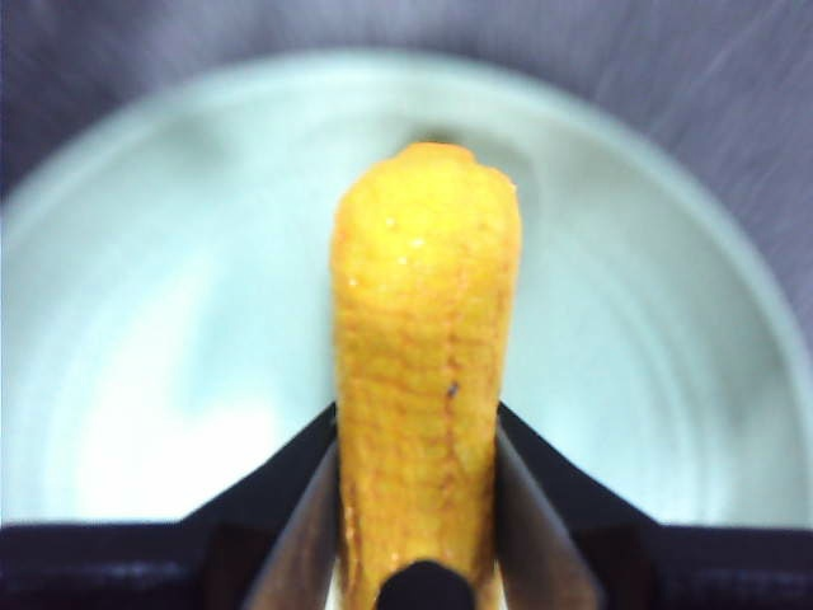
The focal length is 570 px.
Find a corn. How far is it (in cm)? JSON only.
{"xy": [424, 370], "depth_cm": 10.1}
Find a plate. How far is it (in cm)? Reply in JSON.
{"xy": [151, 319], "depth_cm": 14.2}
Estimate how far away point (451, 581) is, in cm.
9.4
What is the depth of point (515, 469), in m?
0.106
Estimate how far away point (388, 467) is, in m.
0.104
